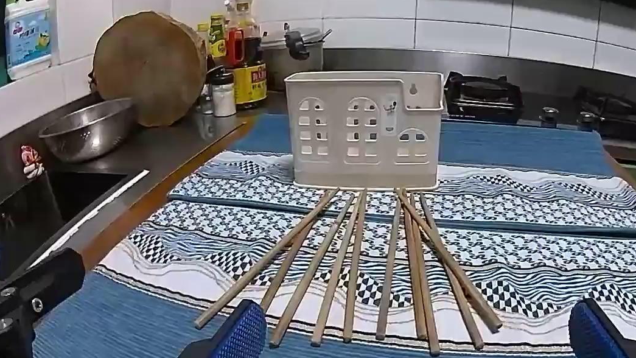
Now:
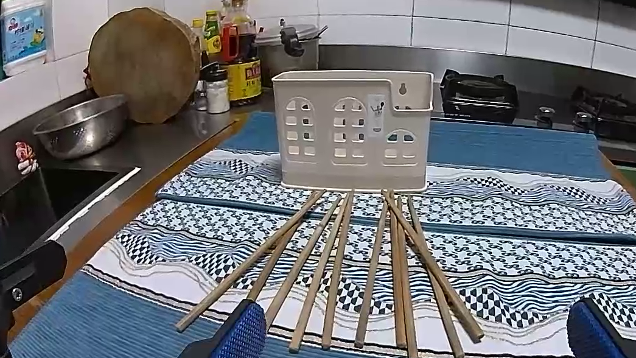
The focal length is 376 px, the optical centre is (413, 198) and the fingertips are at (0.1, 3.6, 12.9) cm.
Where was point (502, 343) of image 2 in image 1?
[519, 332]
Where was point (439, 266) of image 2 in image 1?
[455, 261]
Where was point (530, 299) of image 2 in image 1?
[544, 291]
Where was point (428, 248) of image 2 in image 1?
[443, 244]
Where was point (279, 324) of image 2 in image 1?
[300, 319]
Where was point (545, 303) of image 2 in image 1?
[558, 294]
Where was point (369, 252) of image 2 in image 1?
[385, 248]
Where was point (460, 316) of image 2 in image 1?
[477, 307]
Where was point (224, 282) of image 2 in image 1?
[242, 279]
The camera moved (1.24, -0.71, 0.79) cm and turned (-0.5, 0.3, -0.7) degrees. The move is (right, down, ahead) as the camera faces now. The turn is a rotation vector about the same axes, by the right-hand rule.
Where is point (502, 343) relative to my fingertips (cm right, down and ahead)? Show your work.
In image 1: (519, 332)
Lens distortion: large, but it mostly cancels out here
Corrected for the turn = (519, 332) rotated by (0.5, -0.3, 0.7) degrees = (515, 329)
Parallax in y = 329 − 343 = -14 px
Pixels from centre = 329 − 198 = 131 px
Depth = (focal length × move down − pixels from centre × move ahead) ÷ parallax = (376 × (-0.71) − 131 × 0.79) ÷ (-14) = (-266.96 − 103.49) ÷ (-14) = -370.45 ÷ (-14) = 26.5 cm
Right of the camera ≈ 6.7 cm
Down from the camera ≈ 11.0 cm
Offset = (right, down, depth) − fingertips = (6.7, 11.0, 26.5) − (0.1, 3.6, 12.9) = (6.6, 7.4, 13.6) cm
If I closed now, would that point be between the fingertips? no
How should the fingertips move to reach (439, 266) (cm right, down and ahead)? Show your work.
In image 1: (455, 261)
Lens distortion: small
Corrected for the turn = (455, 261) rotated by (0.5, -0.3, 0.7) degrees = (452, 258)
Parallax in x = 452 − 439 = 13 px
Pixels from centre = 452 − 413 = 39 px
Depth = (focal length × move right − pixels from centre × move ahead) ÷ parallax = (376 × 1.24 − 39 × 0.79) ÷ 13 = (466.24 − 30.81) ÷ 13 = 435.43 ÷ 13 = 33.5 cm
Right of the camera = (x − centre x) × depth ÷ focal length = (439 − 413) × 33.5 ÷ 376 = 2.3 cm
Down from the camera = (y − centre y) × depth ÷ focal length = (266 − 198) × 33.5 ÷ 376 = 6.1 cm
Offset = (right, down, depth) − fingertips = (2.3, 6.1, 33.5) − (0.1, 3.6, 12.9) = (2.2, 2.5, 20.6) cm
If I closed now, would that point be between the fingertips? no
